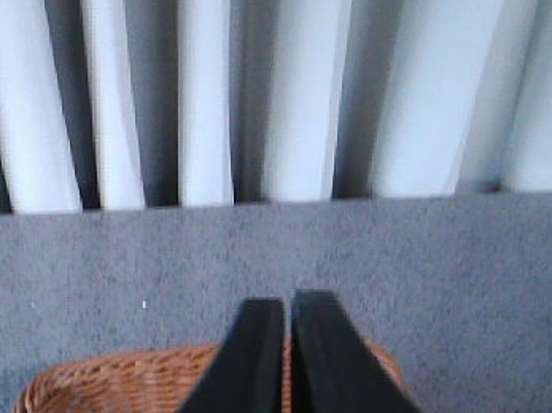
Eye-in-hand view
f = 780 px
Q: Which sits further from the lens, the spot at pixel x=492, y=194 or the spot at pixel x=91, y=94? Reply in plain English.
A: Looks like the spot at pixel x=492, y=194.
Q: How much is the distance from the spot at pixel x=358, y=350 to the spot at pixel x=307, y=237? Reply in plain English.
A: Estimated: 0.616 metres.
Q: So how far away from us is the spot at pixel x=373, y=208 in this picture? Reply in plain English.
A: Roughly 0.738 metres from the viewpoint.
